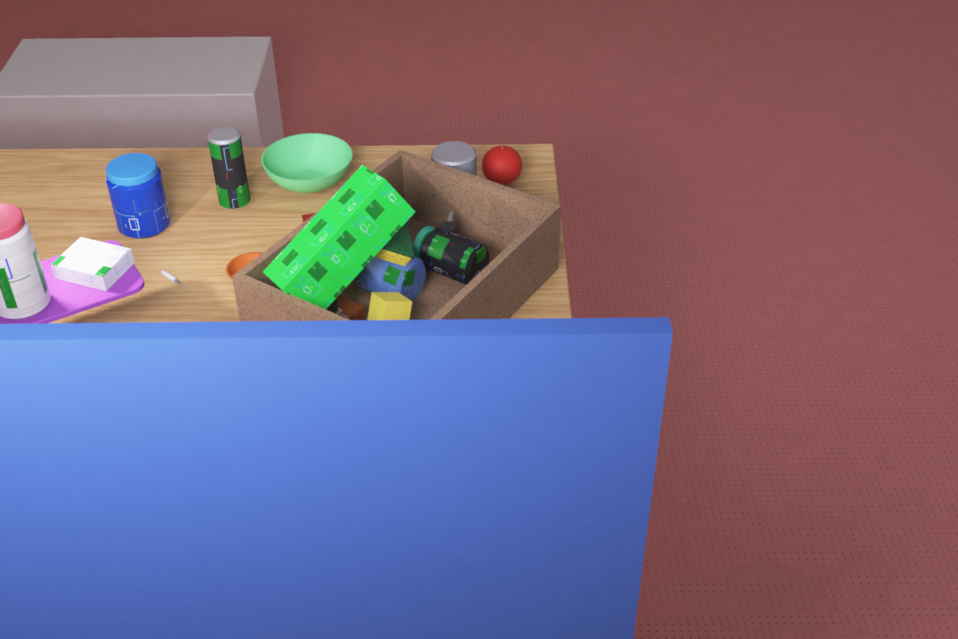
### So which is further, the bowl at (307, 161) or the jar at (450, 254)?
The bowl.

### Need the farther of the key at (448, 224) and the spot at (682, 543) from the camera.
The spot at (682, 543).

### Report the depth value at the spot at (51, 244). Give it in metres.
1.90 m.

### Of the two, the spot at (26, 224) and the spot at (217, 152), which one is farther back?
The spot at (217, 152).

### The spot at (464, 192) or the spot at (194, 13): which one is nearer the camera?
The spot at (464, 192).

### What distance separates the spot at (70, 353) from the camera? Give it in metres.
0.91 m.

